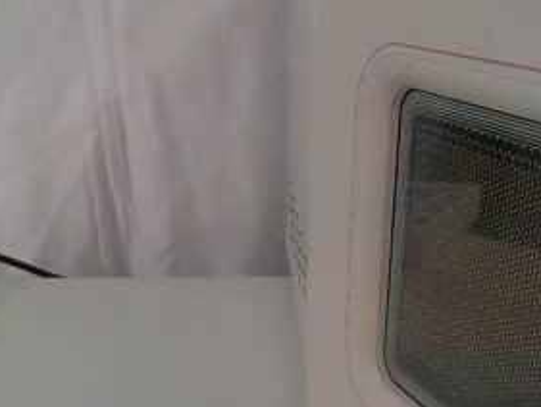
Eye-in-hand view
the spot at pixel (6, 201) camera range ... 67.5 cm
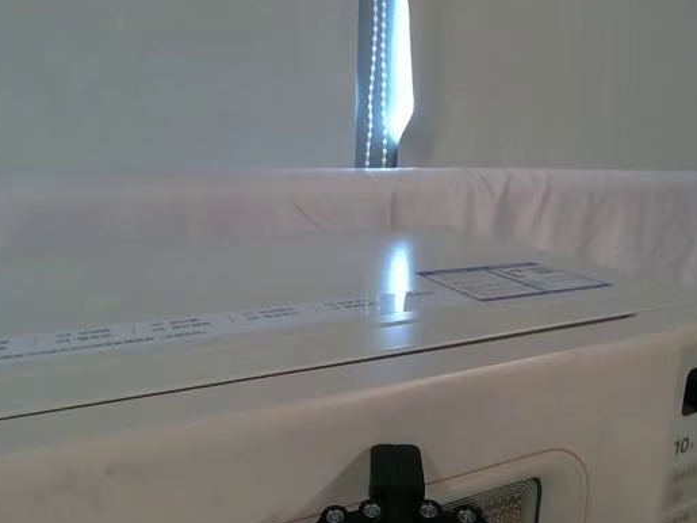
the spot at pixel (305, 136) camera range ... 73.0 cm
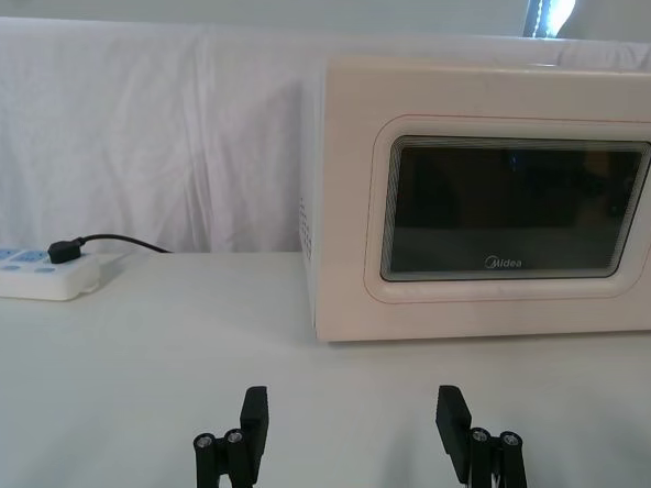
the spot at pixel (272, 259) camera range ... 59.8 cm
